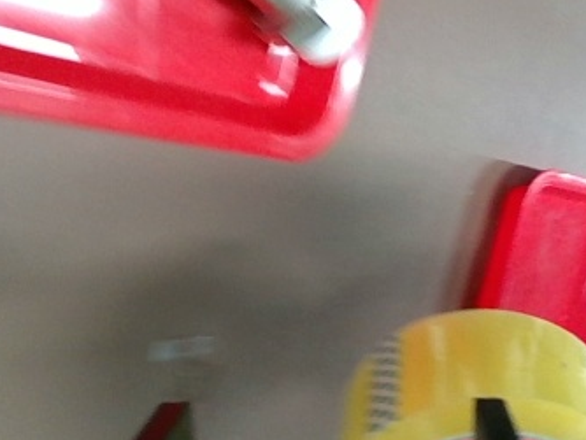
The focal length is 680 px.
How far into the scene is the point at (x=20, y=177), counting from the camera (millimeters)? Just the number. 305
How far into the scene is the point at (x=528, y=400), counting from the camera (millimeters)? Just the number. 226
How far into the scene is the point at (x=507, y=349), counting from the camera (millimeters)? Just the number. 250
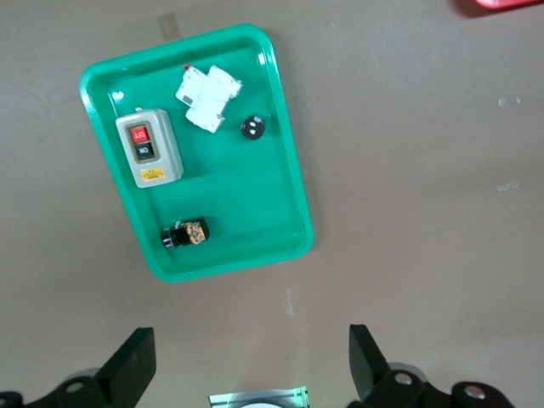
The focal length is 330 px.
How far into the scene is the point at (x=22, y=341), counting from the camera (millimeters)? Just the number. 605
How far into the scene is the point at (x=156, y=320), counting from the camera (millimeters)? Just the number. 587
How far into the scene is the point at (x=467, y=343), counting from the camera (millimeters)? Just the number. 597
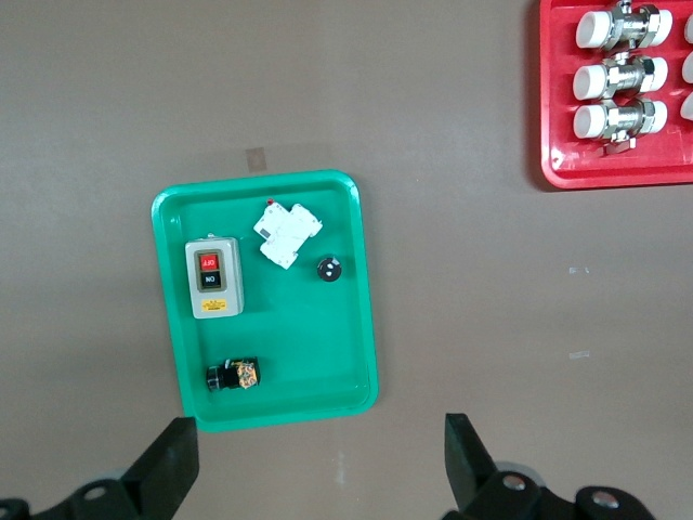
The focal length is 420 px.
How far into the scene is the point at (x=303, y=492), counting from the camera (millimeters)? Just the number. 620
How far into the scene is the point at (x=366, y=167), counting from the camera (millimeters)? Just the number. 564
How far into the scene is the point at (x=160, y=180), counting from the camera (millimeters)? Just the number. 548
